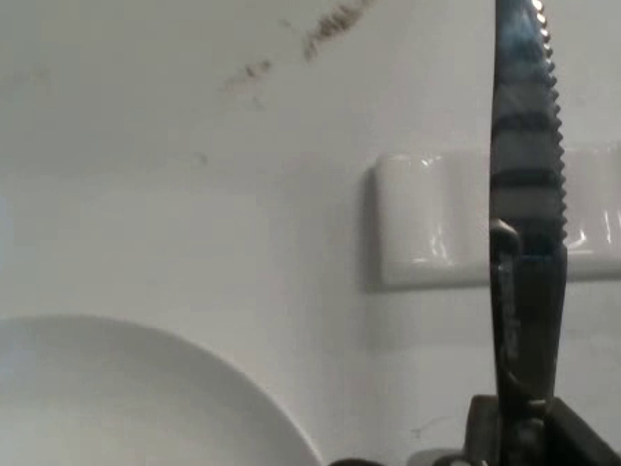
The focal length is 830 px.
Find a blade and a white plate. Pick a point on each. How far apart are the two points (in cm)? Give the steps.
Blade: pixel (526, 222), depth: about 16.5 cm
White plate: pixel (105, 457), depth: about 27.0 cm
Gap in the image plane: about 13.3 cm
Depth gap = 27.0 - 16.5 = 10.5 cm
Distance = sqrt(gap in the image plane^2 + depth gap^2) = sqrt(13.3^2 + 10.5^2) = 16.9 cm
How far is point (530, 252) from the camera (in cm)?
16.6
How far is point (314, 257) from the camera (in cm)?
28.5
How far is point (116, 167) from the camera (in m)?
0.285
